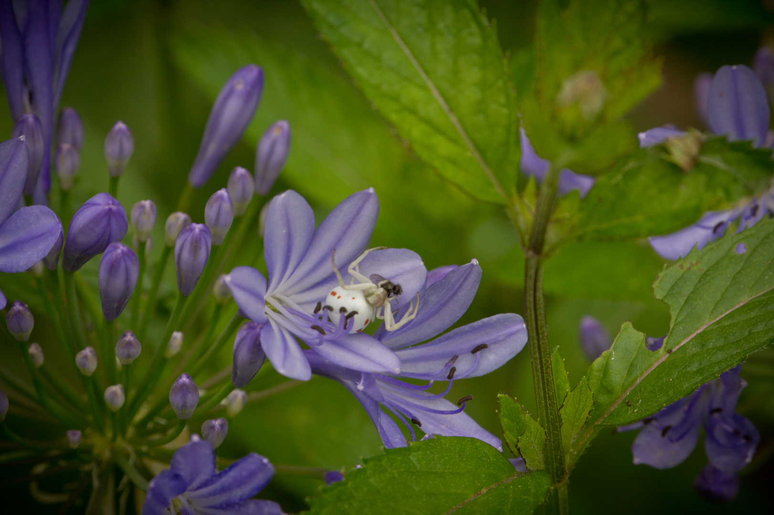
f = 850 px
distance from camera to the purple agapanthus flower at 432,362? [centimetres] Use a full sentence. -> The z-distance from the camera to the purple agapanthus flower at 432,362 is 15.9 centimeters.
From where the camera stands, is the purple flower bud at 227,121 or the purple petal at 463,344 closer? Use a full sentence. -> Between the purple flower bud at 227,121 and the purple petal at 463,344, the one more in the foreground is the purple petal.
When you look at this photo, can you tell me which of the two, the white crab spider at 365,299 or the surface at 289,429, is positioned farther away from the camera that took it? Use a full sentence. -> Seen from the camera, of the white crab spider at 365,299 and the surface at 289,429 the further one is the surface at 289,429.
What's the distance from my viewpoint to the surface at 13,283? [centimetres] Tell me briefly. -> The scene depth at the surface at 13,283 is 19.1 centimeters.
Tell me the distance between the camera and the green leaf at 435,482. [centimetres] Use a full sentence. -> The camera is separated from the green leaf at 435,482 by 13.7 centimeters.
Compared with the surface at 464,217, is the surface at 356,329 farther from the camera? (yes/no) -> no
